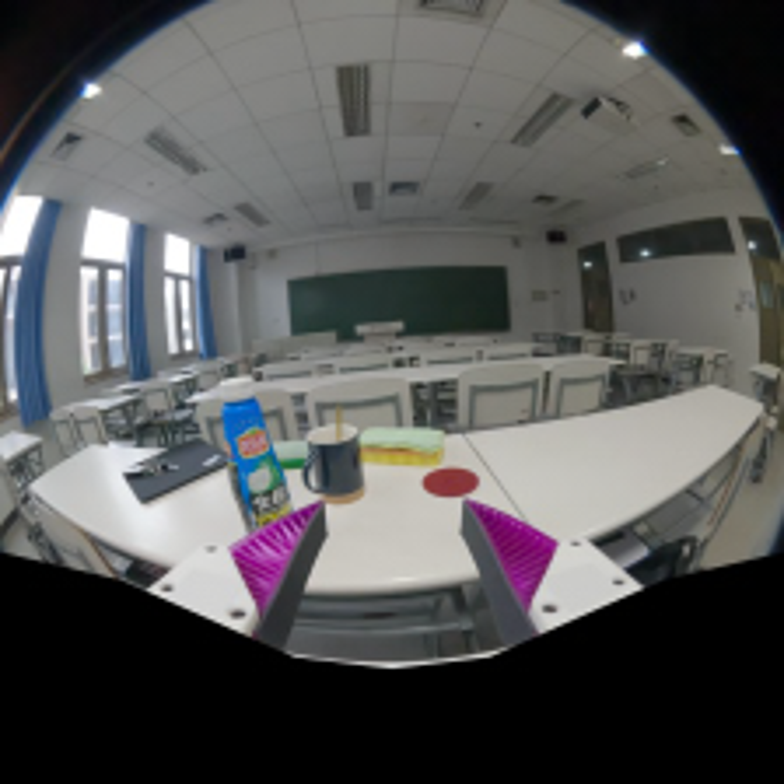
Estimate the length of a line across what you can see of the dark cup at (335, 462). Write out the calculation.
True size: about 7.8 cm
Edges: (306, 462), (362, 462)
Size in pixels = 362 - 306 = 56 px
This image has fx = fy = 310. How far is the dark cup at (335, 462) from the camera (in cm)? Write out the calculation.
Distance from the camera = focal length * true size / size in pixels = 310 * 7.8 / 56 = 43.2 cm
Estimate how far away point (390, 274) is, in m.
5.94
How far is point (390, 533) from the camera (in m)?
0.34
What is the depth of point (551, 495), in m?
0.37
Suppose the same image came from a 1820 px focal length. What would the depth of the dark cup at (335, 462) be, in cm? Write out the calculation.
Distance from the camera = focal length * true size / size in pixels = 1820 * 7.8 / 56 = 253.5 cm
